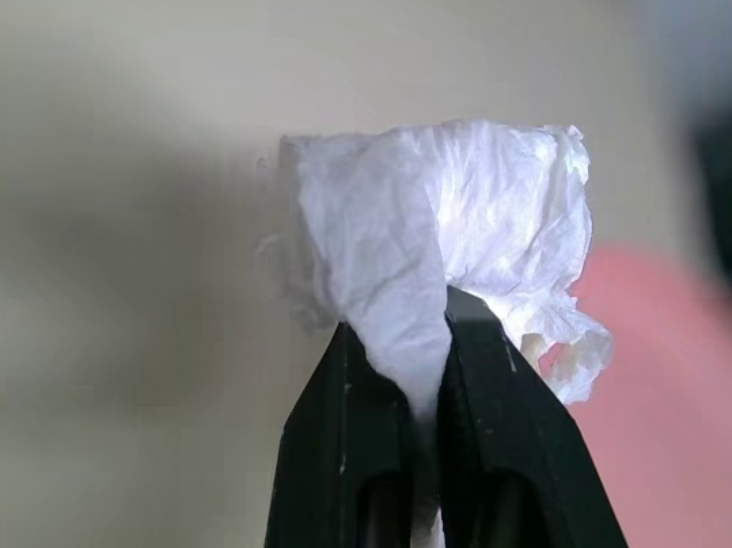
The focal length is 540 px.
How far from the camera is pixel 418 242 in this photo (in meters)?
0.071

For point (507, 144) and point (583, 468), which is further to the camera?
point (507, 144)

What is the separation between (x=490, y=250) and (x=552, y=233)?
0.048 ft

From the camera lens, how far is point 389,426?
6.0 cm

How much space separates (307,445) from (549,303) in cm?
7.4

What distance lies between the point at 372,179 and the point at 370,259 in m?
0.013

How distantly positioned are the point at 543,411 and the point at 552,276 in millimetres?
53

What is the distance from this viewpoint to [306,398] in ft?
0.209

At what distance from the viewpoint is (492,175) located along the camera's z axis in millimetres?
99

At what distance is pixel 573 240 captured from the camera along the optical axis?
11.0 cm

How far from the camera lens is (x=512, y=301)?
11.2 cm

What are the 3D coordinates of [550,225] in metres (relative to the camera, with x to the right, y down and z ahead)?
(0.037, -0.010, 0.108)

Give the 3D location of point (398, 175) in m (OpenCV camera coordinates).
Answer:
(0.005, -0.014, 0.077)

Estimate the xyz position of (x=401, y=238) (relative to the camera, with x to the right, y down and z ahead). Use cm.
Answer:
(0.5, -0.5, 7.1)

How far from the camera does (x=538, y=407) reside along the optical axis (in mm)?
64

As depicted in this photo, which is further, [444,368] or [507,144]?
[507,144]

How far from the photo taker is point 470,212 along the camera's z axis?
97mm

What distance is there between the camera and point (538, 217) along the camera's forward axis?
0.107 meters

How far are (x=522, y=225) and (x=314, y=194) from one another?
50mm

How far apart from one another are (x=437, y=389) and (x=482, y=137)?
2.00 inches
